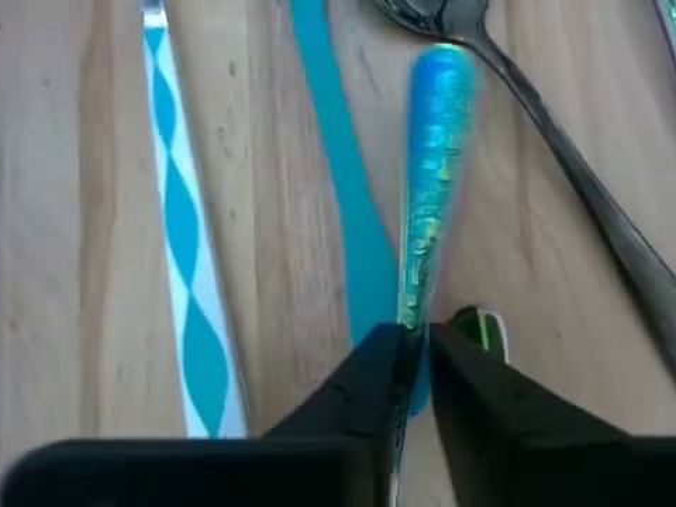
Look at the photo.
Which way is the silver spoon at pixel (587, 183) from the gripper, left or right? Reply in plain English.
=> Compared with the jaws, the silver spoon at pixel (587, 183) is off to the right.
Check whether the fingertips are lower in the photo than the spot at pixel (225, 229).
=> Yes.
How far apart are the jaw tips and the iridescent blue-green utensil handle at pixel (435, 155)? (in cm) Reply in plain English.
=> The gap from the gripper tips to the iridescent blue-green utensil handle at pixel (435, 155) is around 4.6 cm.
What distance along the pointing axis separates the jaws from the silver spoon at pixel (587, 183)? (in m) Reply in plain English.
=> The remaining forward travel before the fingers are even with the silver spoon at pixel (587, 183) is 0.017 m.
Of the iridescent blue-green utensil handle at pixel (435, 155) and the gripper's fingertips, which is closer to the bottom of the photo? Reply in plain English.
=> The gripper's fingertips are nearer the bottom of the photo than the iridescent blue-green utensil handle at pixel (435, 155).
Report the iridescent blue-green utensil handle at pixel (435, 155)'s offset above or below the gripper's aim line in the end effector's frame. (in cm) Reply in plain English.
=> The up/down move of the end effector in its own frame that lines it up with the iridescent blue-green utensil handle at pixel (435, 155) is 4.0 cm up.
